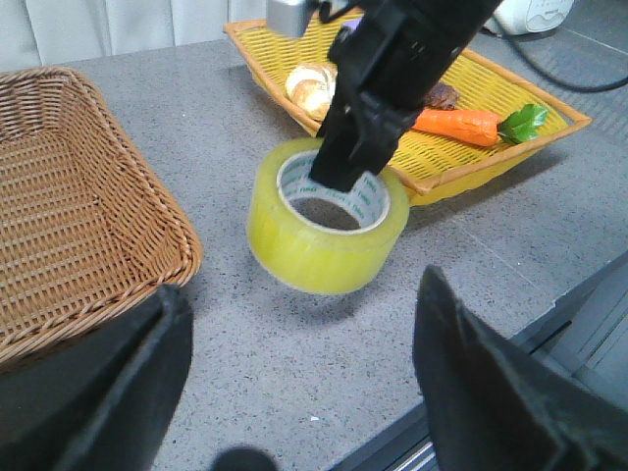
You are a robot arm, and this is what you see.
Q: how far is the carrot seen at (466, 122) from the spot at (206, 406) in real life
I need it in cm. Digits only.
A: 42.7
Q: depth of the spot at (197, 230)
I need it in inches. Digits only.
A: 17.6
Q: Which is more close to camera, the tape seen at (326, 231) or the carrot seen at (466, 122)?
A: tape
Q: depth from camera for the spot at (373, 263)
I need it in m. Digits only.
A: 0.320
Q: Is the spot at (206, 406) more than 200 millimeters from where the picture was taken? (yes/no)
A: yes
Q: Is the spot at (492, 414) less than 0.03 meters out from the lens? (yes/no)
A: no
